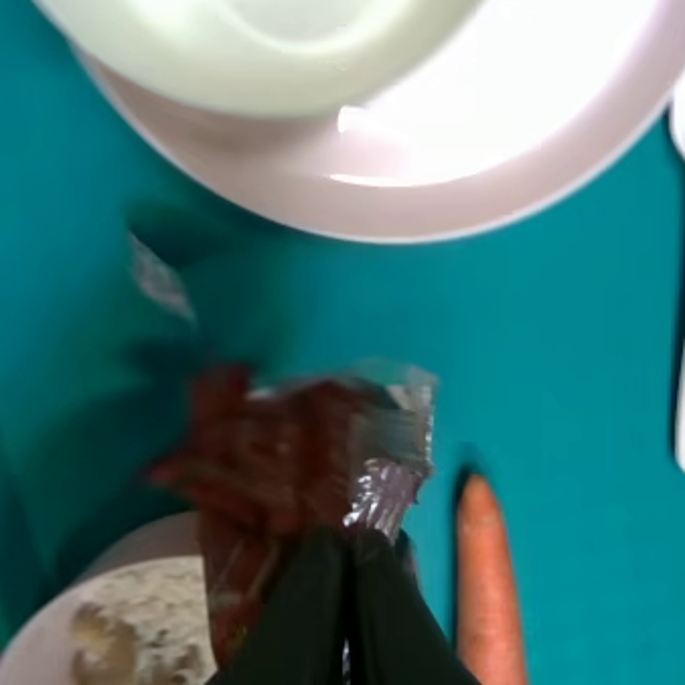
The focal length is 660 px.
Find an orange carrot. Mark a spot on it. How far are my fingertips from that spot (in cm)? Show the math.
Where the fingertips would meet: pixel (342, 556), depth ~ 9.5 cm
Orange carrot: pixel (489, 637), depth ~ 22.2 cm
Ahead = object depth - fingertip depth = 22.2 - 9.5 = 12.7 cm
Right of the fingertips ~ 4.9 cm
Down from the fingertips ~ 7.3 cm
Distance = sqrt(ahead**2 + right**2 + down**2) = sqrt(12.7**2 + 4.9**2 + 7.3**2) = 15.4 cm
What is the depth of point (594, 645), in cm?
25.0
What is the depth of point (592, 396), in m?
0.223
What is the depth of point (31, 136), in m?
0.188
